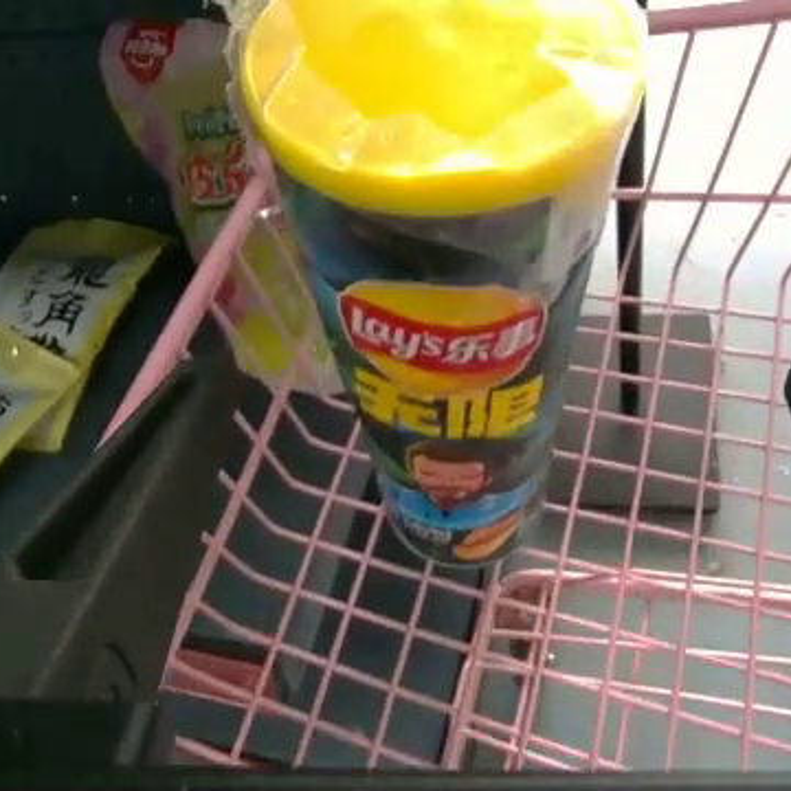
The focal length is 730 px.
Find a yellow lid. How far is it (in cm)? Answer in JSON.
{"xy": [440, 108], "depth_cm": 10.9}
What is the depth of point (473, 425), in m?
0.178
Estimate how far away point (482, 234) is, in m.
0.117
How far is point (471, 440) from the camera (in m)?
0.185
